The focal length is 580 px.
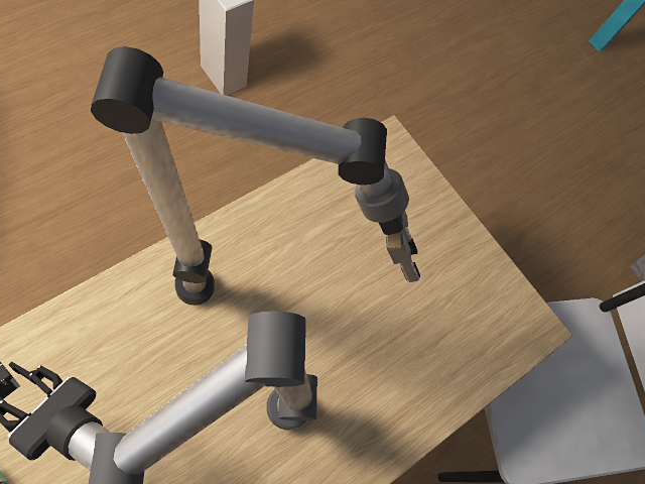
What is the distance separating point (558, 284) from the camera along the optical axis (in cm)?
213.4

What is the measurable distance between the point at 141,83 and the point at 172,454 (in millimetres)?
773

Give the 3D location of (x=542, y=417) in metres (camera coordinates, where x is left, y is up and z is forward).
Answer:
(-0.545, -0.436, 1.453)

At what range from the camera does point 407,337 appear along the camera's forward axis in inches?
50.40

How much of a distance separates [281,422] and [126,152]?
4.184 ft

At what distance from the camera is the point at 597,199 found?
2310mm

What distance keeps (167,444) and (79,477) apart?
1.614ft

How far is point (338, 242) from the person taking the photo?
4.385 feet

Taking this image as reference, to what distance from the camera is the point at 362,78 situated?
2.33 meters

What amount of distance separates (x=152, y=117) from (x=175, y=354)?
669 mm

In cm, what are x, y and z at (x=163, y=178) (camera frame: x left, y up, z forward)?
(20.9, 8.3, 75.6)

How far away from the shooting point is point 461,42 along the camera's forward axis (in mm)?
2497

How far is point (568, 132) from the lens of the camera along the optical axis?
241.3 cm

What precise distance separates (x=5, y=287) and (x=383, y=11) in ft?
5.99

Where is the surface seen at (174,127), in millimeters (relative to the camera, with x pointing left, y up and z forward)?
(539, 417, 2100)

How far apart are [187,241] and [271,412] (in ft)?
1.32

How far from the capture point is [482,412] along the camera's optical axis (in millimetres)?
1904

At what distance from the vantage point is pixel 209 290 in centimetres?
120.4
